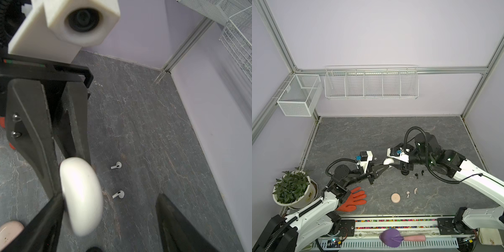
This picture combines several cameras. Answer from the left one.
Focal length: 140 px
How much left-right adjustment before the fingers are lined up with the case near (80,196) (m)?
0.017m to the left to line up with the case near (80,196).
